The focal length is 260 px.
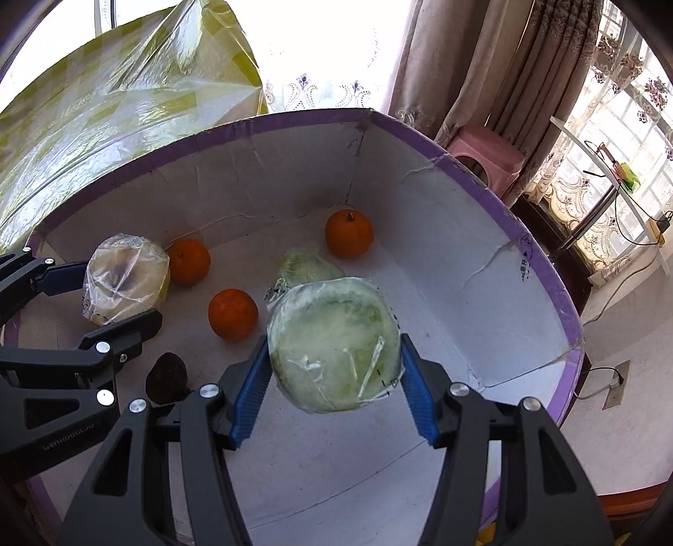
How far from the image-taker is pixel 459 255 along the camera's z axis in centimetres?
18.5

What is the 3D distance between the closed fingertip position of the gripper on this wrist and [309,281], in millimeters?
57

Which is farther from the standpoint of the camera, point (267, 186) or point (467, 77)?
point (467, 77)

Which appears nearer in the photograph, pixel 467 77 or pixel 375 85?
pixel 467 77

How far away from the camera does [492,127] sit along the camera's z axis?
101.0cm

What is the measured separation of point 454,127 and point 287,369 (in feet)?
3.304

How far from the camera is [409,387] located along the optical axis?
0.308 ft

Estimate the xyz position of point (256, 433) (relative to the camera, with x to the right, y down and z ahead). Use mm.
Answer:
(-56, 112, 154)

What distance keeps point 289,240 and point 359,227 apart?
0.069 meters

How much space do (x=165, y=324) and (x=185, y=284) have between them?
39mm

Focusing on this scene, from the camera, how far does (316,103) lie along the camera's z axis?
86.2cm

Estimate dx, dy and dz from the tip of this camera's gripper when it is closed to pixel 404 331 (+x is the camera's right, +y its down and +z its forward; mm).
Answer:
(57, 9, 80)

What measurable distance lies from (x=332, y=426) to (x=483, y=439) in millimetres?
137

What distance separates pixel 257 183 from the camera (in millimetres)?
202

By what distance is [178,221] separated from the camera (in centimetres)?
18.5

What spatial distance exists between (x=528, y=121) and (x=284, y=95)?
43.50 inches

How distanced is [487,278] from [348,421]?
0.477 feet

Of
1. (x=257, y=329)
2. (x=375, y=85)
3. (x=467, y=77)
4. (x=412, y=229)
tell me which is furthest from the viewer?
(x=375, y=85)

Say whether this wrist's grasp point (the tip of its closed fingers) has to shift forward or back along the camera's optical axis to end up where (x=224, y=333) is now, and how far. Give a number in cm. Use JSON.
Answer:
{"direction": "forward", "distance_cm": 4.1}

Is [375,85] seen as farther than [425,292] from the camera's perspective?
Yes

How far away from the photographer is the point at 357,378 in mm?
96

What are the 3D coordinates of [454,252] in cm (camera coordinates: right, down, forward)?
(9.3, -1.9, 18.7)

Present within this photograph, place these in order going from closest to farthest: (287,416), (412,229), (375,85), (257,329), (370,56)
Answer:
(287,416) < (257,329) < (412,229) < (370,56) < (375,85)

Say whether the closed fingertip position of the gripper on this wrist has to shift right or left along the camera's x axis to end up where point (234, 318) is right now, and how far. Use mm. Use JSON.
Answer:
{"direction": "left", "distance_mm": 72}

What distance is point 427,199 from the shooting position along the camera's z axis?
7.51 inches

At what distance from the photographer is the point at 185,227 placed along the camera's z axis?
0.194m

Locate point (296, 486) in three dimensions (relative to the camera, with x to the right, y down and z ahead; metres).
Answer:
(-0.027, 0.147, 0.137)
